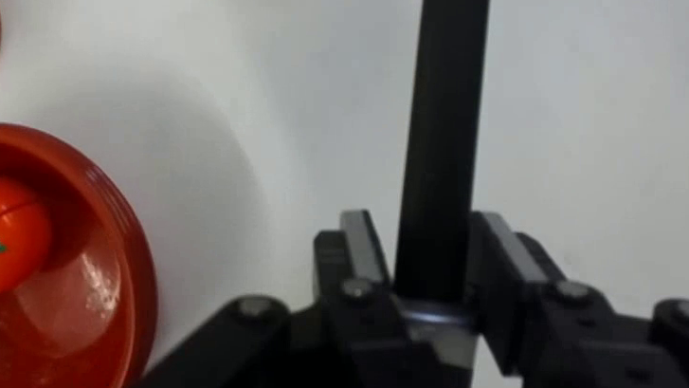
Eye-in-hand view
- camera-to-spot at (404,79) distance: 13.3 inches
- measured depth of the spot at (359,167): 13.7 inches
- depth at the spot at (162,297): 15.1 inches
- viewer distance to the spot at (249,76): 13.9 inches
- the spot at (369,159) depth: 13.7 inches
- the spot at (146,254) depth value: 13.6 inches
- the spot at (266,165) depth from viewpoint: 14.1 inches
